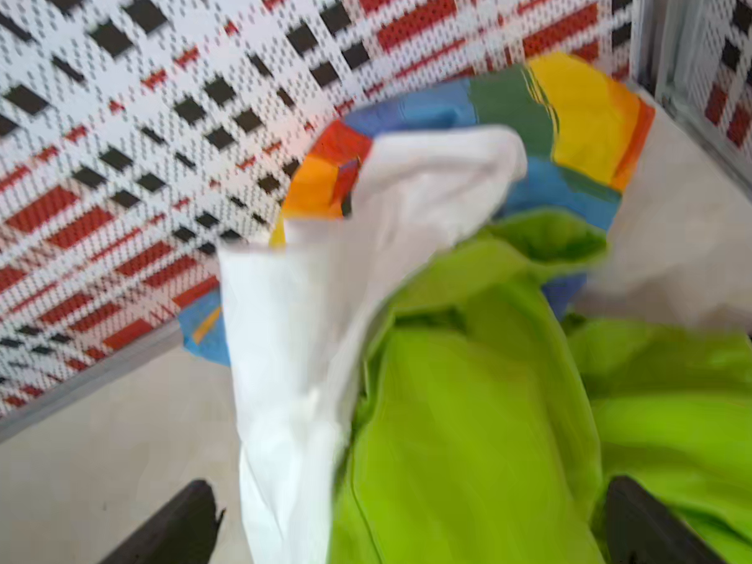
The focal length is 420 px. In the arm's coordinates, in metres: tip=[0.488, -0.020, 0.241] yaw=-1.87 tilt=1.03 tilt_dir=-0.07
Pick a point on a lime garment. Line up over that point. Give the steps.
Lime garment: pixel (513, 407)
Going straight down, the gripper lands at: (484, 514)
Offset right in the picture ≈ 0.015 m
Offset up in the picture ≈ 0.036 m
Picture right, in the arm's axes = (cos(yaw), sin(yaw)) = (cos(-1.87), sin(-1.87)) = (-0.295, -0.956)
Picture up, in the arm's axes = (-sin(yaw), cos(yaw)) = (0.956, -0.295)
Move = offset right · picture right + offset up · picture up = 0.015 · (-0.295, -0.956) + 0.036 · (0.956, -0.295) = (0.030, -0.025) m
New position = tip + move = (0.488, -0.020) + (0.030, -0.025) = (0.518, -0.045) m
Distance to move = √(0.030² + (-0.025)²) = 0.039 m
Lined up before moving (within 0.02 m)? 0.039 ≥ 0.02, so no
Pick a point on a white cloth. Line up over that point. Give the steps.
White cloth: pixel (306, 294)
Going straight down, the gripper lands at: (484, 514)
Offset right in the picture ≈ -0.068 m
Offset up in the picture ≈ 0.084 m
Picture right, in the arm's axes = (cos(yaw), sin(yaw)) = (cos(-1.87), sin(-1.87)) = (-0.295, -0.956)
Picture up, in the arm's axes = (-sin(yaw), cos(yaw)) = (0.956, -0.295)
Move = offset right · picture right + offset up · picture up = -0.068 · (-0.295, -0.956) + 0.084 · (0.956, -0.295) = (0.100, 0.040) m
New position = tip + move = (0.488, -0.020) + (0.100, 0.040) = (0.588, 0.020) m
Distance to move = √(0.100² + 0.040²) = 0.108 m
Lined up before moving (within 0.02 m)? 0.108 ≥ 0.02, so no
